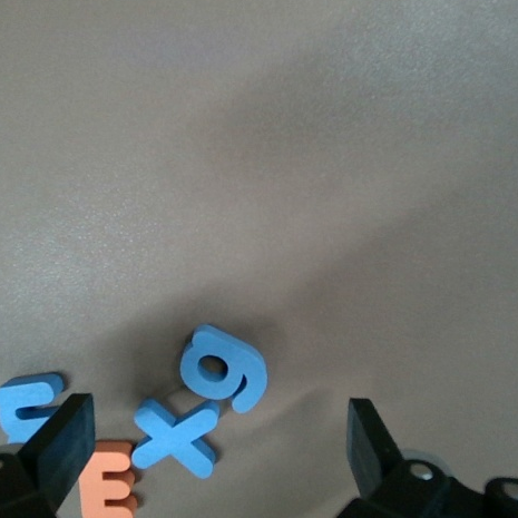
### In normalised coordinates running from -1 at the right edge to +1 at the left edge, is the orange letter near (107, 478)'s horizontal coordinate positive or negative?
positive

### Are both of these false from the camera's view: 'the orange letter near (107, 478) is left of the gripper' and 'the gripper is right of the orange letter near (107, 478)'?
no

